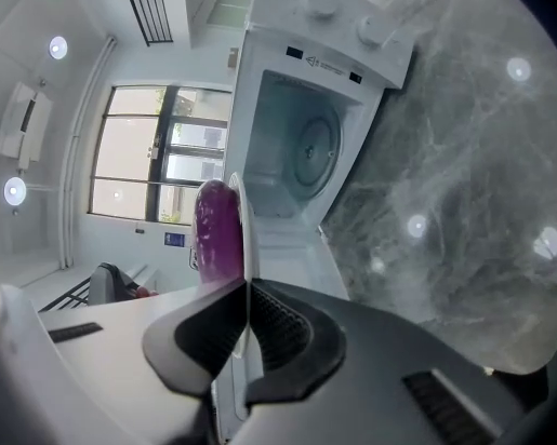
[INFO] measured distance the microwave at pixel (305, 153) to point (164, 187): 12.7 ft
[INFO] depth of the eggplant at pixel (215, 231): 0.4 ft
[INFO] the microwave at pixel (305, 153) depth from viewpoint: 1.4 ft
